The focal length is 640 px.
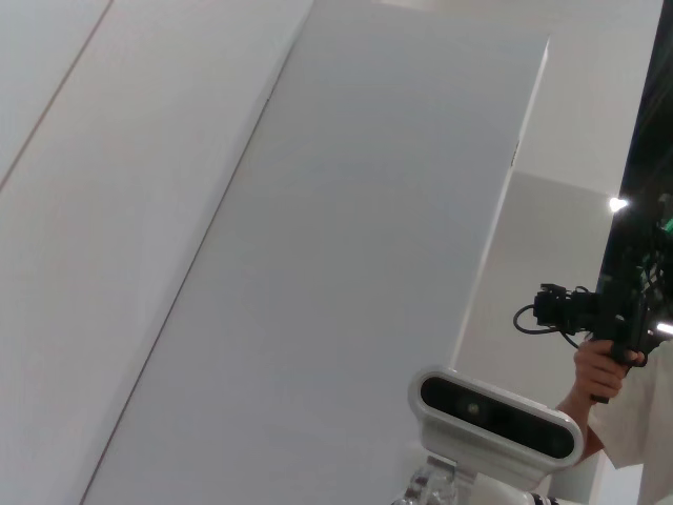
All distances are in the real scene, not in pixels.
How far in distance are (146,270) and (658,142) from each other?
3.955 m

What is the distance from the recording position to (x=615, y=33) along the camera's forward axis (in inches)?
82.25

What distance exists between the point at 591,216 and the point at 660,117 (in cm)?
235.6

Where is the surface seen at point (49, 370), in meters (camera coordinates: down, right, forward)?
(0.121, -0.293, 0.677)

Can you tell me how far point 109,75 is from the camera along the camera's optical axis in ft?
2.057

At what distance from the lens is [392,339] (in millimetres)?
860

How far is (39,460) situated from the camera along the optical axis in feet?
2.323

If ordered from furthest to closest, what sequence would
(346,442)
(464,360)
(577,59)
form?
(577,59)
(464,360)
(346,442)

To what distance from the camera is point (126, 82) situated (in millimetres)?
654

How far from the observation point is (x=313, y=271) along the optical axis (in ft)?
2.957

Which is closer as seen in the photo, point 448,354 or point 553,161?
point 448,354

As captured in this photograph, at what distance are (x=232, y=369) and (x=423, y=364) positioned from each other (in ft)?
0.835

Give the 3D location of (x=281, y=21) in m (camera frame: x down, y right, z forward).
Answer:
(-0.348, -0.072, 0.958)

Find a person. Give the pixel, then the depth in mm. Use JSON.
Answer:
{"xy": [606, 367], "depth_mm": 899}

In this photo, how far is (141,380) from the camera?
0.868 metres

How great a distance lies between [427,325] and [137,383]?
0.398 m

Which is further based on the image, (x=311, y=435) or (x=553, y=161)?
(x=553, y=161)

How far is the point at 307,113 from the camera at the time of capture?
0.984 meters
